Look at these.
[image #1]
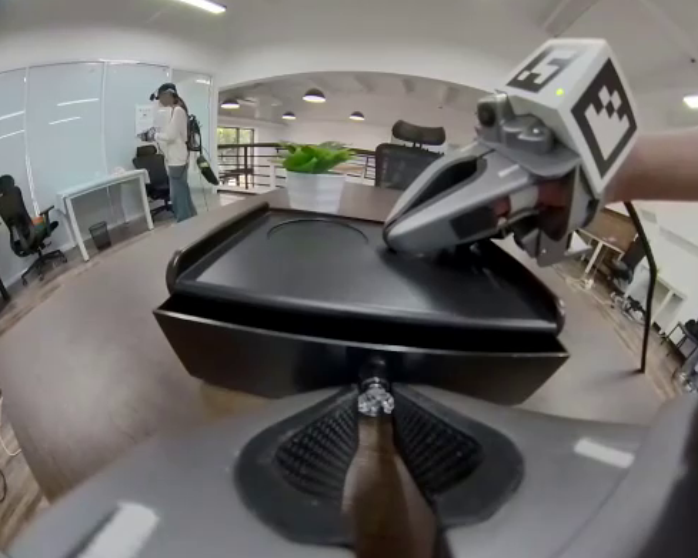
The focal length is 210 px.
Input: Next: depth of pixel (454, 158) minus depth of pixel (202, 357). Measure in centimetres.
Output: 2.6 centimeters
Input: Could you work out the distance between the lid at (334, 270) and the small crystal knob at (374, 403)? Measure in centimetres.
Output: 7.7 centimeters
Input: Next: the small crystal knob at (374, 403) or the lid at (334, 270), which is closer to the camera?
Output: The small crystal knob
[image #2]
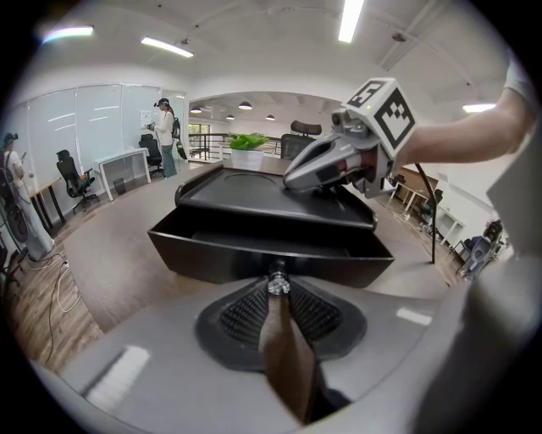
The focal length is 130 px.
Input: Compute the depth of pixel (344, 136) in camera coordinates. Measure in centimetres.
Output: 14.9 centimeters
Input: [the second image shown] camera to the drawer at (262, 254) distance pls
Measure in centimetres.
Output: 10.6 centimeters
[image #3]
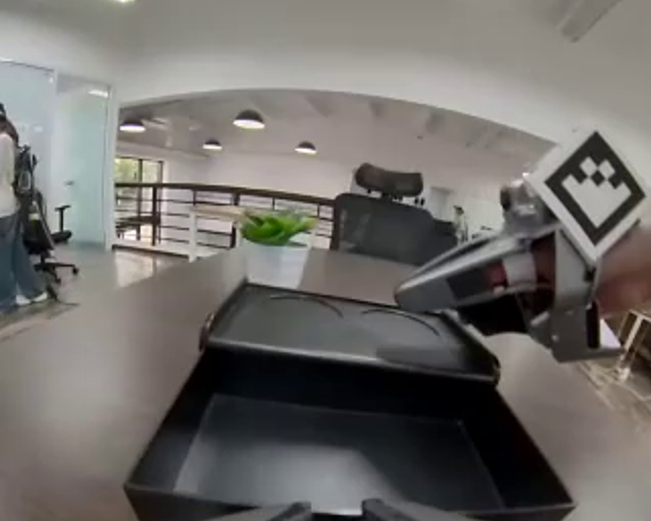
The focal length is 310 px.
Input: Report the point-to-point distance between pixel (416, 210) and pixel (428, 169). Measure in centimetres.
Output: 319.9 centimeters
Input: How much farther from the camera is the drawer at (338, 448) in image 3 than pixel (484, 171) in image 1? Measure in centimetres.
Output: 7.6 centimeters
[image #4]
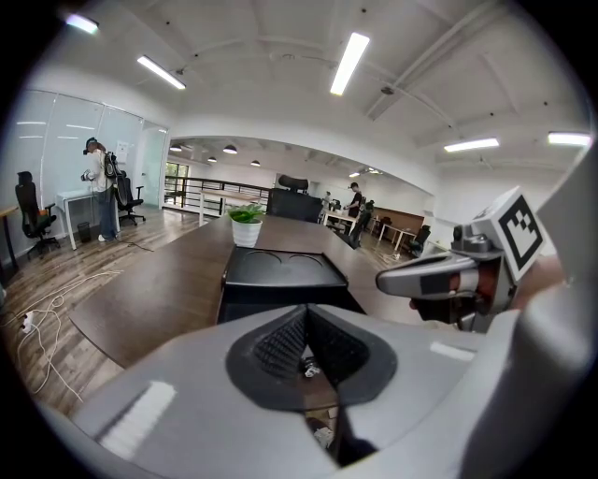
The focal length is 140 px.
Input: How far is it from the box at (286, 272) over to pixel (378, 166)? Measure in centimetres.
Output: 385.9 centimeters
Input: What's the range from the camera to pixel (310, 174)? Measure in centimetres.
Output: 449.3 centimeters
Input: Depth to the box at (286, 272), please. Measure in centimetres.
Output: 27.3 centimeters
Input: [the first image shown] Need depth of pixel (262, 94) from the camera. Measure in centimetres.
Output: 366.2 centimeters
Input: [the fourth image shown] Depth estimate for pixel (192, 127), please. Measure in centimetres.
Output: 237.6 centimeters
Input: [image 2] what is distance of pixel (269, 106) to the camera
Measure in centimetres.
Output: 356.1 centimeters
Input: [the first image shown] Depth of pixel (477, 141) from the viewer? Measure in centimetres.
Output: 14.2 centimeters
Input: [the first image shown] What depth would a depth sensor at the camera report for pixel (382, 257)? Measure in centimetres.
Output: 14.8 centimeters
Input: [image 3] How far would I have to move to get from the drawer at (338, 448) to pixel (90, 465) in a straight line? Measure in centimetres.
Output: 17.7 centimeters
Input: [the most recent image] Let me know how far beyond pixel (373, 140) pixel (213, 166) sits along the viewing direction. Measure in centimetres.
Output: 137.3 centimeters
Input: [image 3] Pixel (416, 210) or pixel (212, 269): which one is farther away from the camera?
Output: Pixel (416, 210)
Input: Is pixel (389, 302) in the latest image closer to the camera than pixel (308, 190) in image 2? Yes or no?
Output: No
